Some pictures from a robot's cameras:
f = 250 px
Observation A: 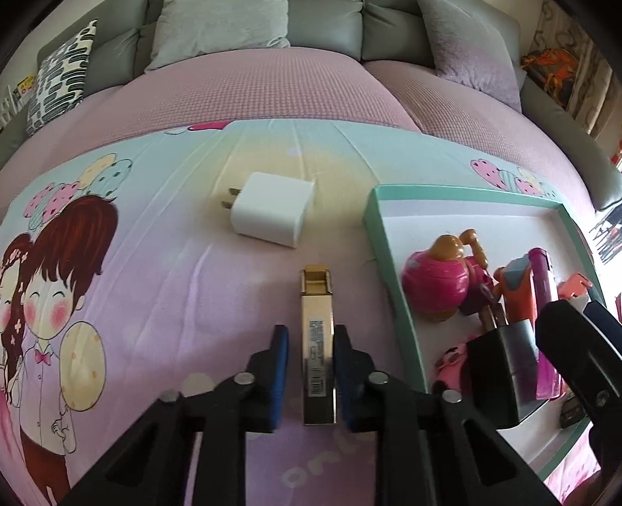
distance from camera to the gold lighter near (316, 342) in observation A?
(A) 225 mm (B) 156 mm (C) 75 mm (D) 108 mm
(D)
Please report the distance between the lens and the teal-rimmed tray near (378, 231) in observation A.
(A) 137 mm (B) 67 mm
(A)
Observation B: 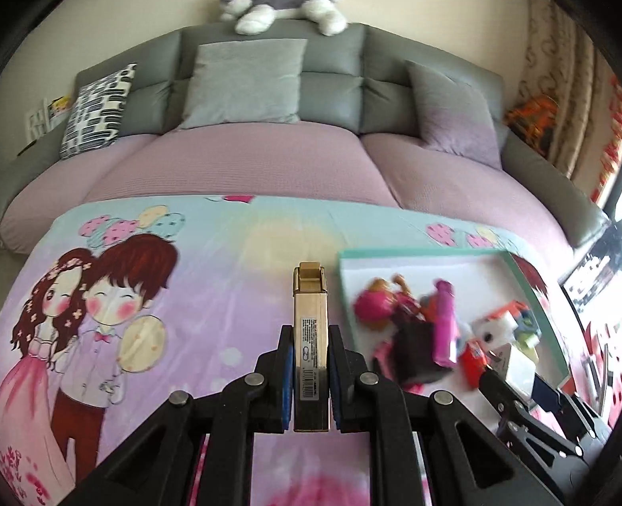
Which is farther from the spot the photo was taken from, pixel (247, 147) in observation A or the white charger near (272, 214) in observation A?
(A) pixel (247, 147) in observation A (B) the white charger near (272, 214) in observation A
(A)
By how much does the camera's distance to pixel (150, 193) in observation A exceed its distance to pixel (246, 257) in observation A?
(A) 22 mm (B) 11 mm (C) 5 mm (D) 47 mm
(A)
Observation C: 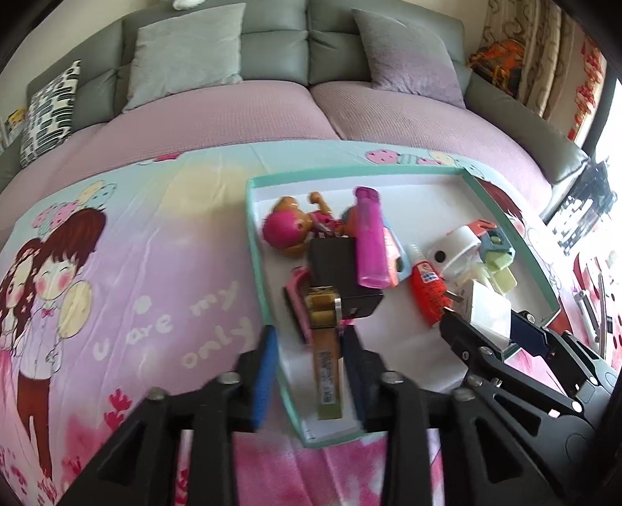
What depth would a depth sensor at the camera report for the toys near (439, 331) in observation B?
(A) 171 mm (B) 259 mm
(A)
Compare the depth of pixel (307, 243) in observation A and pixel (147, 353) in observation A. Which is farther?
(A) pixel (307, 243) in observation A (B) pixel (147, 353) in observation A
(A)
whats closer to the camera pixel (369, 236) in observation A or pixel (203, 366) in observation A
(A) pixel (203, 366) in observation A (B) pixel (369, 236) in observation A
(A)
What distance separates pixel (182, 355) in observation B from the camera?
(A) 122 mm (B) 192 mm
(B)
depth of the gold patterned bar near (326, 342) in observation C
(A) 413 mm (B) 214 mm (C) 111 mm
(C)
